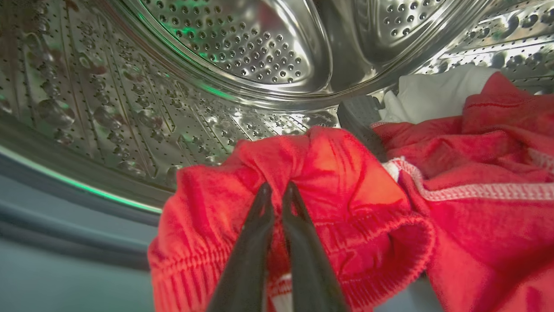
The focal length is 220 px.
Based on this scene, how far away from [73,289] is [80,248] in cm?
1.9

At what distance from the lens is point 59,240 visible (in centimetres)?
10.2

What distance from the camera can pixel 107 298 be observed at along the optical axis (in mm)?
104

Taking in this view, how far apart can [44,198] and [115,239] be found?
4.0 cm

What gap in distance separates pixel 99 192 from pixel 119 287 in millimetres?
55

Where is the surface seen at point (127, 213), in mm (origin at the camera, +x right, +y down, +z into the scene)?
(-91, 35, 133)

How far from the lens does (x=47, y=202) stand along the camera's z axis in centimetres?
10.5

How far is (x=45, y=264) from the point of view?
3.68 inches

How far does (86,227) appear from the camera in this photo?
114 millimetres

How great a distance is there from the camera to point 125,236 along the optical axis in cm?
12.5

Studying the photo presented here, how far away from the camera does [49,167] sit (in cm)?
11.3

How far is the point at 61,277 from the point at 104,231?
1.10 inches

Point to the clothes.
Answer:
[359, 175]

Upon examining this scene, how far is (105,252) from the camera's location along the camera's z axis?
11.5 cm

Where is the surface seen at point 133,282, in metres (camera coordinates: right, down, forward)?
(-0.076, 0.068, 0.115)
